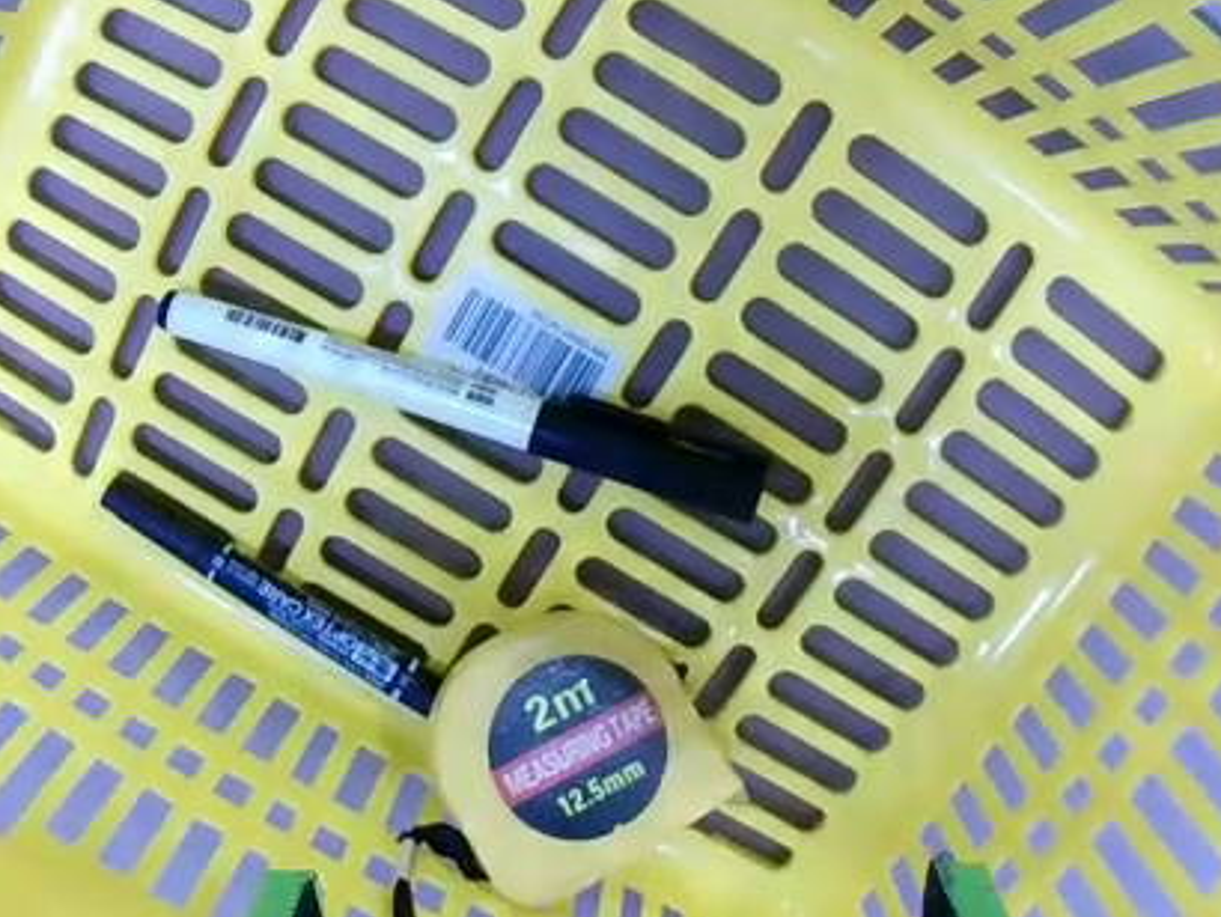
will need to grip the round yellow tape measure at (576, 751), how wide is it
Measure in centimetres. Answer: ~6 centimetres
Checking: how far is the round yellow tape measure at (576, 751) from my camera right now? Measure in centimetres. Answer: ~23 centimetres
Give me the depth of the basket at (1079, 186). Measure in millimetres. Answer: ~200 millimetres
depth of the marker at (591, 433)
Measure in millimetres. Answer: ~223 millimetres
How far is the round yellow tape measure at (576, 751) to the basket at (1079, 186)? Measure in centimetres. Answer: ~16 centimetres
